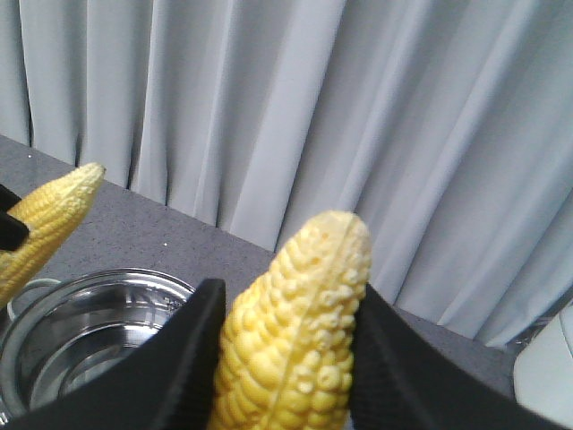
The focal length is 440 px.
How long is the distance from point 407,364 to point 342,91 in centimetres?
67.1

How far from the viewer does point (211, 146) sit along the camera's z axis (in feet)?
2.624

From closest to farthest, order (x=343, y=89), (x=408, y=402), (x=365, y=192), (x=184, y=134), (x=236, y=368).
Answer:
(x=408, y=402)
(x=236, y=368)
(x=343, y=89)
(x=365, y=192)
(x=184, y=134)

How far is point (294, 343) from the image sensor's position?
0.317 feet

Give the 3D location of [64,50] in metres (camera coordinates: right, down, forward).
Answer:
(-0.417, -0.278, 0.832)

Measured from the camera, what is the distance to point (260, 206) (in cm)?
84.6

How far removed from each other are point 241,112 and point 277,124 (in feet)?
0.248

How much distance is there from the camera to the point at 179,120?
843 mm

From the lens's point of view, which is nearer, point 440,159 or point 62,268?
point 440,159

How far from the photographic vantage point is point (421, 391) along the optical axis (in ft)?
0.230

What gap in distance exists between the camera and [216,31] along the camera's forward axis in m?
0.726

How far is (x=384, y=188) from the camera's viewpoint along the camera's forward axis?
0.784 metres

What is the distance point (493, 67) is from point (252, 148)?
1.329 feet

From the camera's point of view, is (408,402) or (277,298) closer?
(408,402)

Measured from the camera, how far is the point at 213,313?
0.330 feet

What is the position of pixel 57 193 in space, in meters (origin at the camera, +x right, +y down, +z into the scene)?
(-0.178, -0.006, 0.345)

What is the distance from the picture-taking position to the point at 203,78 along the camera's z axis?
2.561ft

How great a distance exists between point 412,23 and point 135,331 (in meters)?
0.564

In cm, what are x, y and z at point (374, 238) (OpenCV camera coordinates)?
(15.9, 7.1, 82.4)

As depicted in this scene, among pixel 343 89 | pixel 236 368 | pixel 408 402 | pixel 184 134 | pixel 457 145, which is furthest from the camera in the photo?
pixel 184 134

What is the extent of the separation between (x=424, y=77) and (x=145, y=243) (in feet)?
1.848

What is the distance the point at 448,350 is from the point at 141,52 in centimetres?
75.0

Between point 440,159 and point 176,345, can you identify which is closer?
point 176,345
